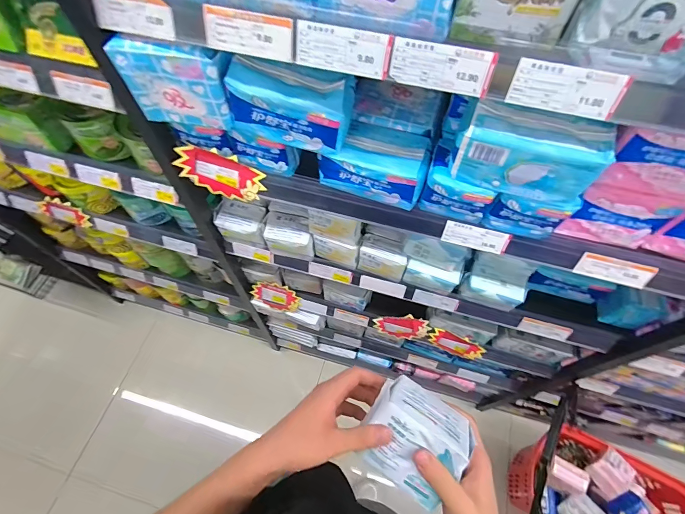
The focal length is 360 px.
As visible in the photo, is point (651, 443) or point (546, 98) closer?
point (546, 98)

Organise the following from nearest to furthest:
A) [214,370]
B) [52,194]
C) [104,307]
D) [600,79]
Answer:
[600,79]
[52,194]
[104,307]
[214,370]

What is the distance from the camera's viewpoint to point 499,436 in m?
1.538

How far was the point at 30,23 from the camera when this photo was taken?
508 millimetres

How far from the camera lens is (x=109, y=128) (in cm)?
70.2

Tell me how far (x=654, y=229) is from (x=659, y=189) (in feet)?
0.279

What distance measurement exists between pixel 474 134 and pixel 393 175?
131 millimetres

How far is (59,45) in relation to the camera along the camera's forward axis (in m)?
0.498

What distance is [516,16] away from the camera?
1.037 ft

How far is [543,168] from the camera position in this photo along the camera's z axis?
40.5 cm

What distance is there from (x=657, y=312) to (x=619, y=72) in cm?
56.2

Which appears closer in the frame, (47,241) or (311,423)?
(311,423)

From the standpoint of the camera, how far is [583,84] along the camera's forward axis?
0.324 metres

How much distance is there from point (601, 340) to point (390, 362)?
0.775m

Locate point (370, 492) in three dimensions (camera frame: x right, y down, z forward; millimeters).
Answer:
(106, 884, 1338)

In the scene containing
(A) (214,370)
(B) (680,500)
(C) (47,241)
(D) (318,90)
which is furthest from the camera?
(A) (214,370)

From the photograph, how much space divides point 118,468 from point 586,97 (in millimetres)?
1995

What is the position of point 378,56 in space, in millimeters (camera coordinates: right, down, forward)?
(36, -199, 353)

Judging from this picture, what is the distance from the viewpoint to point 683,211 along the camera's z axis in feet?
1.496

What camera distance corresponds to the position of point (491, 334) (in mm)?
896

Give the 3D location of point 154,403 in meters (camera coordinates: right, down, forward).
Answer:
(-0.911, 0.711, 1.724)

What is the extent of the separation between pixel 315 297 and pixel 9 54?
2.550 ft

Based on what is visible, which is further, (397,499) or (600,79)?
(397,499)
